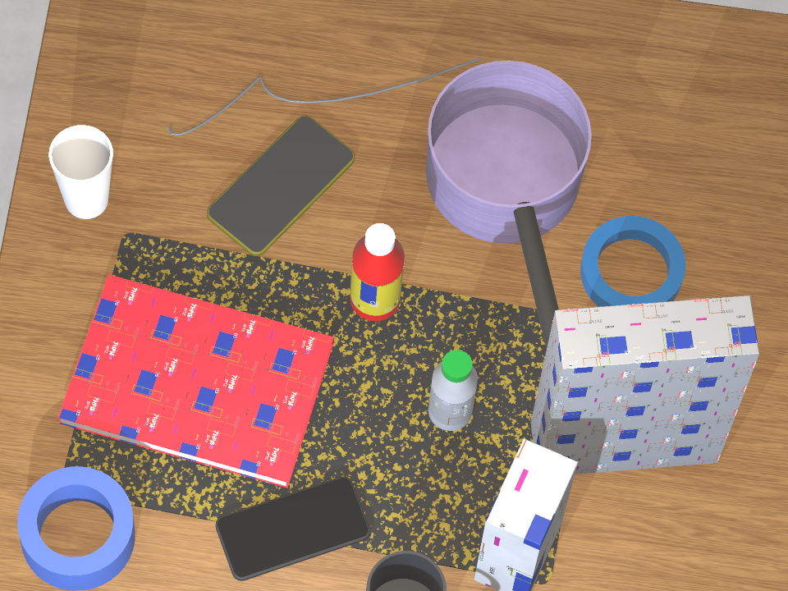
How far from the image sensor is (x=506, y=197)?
3.28 meters

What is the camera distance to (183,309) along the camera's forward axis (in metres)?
3.20

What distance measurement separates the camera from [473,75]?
3.25m

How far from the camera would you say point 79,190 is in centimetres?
317.1

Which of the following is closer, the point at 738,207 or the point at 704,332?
the point at 704,332

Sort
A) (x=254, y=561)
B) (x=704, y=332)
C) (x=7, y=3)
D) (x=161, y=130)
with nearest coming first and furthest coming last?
(x=704, y=332) < (x=254, y=561) < (x=161, y=130) < (x=7, y=3)

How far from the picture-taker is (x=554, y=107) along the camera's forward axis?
10.780 ft

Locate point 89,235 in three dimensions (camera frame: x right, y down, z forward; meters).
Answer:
(-0.320, -0.063, 3.247)

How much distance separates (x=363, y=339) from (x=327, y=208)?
0.510 feet

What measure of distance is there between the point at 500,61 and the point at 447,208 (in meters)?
0.16

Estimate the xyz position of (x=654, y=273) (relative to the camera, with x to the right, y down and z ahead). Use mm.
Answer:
(274, -23, 3254)

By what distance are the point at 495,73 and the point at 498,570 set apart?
54.6 centimetres

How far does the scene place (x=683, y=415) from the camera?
3032 millimetres

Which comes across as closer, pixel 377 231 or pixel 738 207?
pixel 377 231

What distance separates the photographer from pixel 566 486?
2.96 meters

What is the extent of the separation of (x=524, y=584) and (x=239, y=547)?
0.951 feet

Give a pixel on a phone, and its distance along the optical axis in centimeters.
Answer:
(292, 528), 311.5 centimeters

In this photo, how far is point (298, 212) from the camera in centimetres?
325.5
